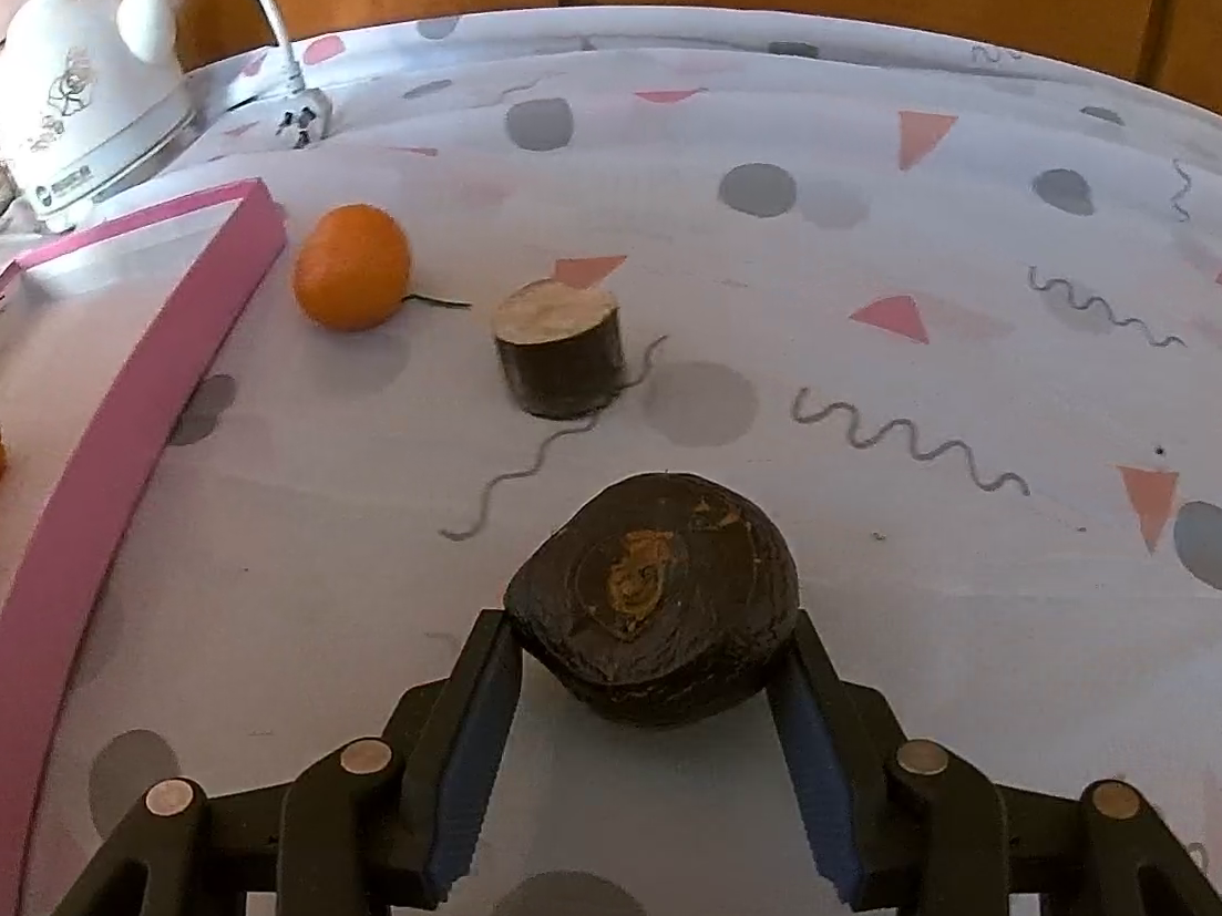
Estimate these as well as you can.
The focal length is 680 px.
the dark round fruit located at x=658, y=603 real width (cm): 4
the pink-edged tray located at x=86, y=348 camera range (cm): 21
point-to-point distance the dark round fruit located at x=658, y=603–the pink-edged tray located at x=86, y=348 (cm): 27
